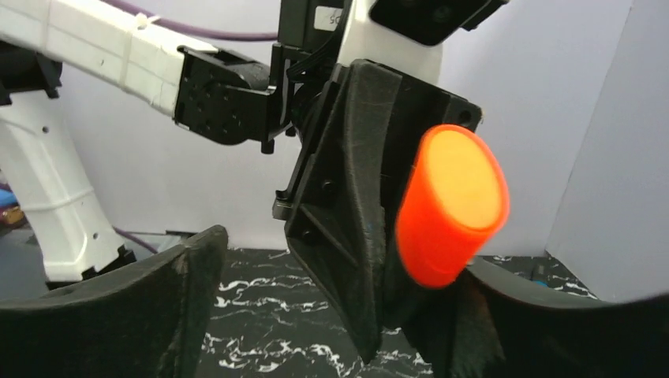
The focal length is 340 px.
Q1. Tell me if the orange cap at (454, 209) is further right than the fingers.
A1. Yes.

